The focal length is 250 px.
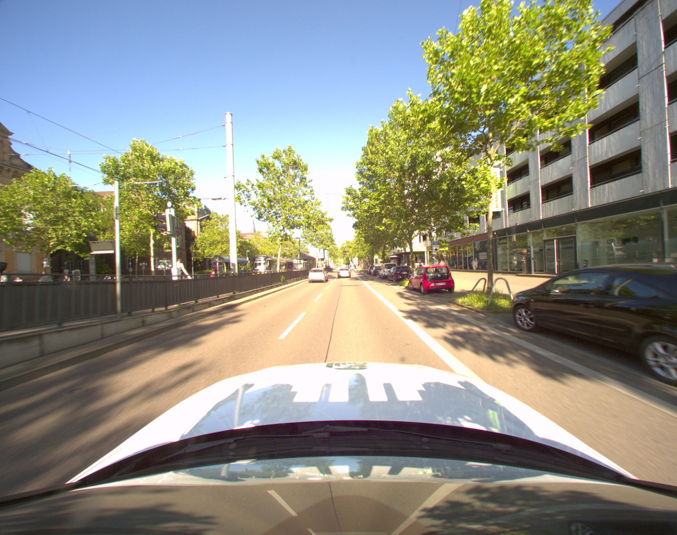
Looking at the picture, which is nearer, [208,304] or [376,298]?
[208,304]

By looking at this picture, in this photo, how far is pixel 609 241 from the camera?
49.0 feet

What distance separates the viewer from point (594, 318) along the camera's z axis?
395 cm

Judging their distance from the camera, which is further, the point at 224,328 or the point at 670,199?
the point at 670,199

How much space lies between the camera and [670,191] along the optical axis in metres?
10.7

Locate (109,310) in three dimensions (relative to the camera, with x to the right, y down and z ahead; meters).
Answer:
(-5.04, 0.94, 5.45)

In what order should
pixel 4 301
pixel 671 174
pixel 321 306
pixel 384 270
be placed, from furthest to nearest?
pixel 384 270 > pixel 671 174 > pixel 321 306 > pixel 4 301

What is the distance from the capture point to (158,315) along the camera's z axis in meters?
6.65

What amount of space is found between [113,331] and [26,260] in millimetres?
42123

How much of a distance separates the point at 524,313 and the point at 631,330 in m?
2.07

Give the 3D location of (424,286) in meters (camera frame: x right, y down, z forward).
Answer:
(4.15, 1.01, 12.89)

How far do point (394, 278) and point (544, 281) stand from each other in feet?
58.3

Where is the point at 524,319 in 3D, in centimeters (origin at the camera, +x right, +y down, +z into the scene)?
(407, 119, 570)

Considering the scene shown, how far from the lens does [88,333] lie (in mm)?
4824

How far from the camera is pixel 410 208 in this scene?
16814 mm

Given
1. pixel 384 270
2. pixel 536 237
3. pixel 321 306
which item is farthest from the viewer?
pixel 384 270

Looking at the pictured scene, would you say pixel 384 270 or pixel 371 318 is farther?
pixel 384 270

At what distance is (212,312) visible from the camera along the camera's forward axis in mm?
8272

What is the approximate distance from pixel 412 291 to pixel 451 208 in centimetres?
534

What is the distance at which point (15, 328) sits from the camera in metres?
3.91

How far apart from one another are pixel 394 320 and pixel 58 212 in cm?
3485

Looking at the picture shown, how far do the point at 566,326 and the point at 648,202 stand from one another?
12548 millimetres

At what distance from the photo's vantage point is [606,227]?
14945mm
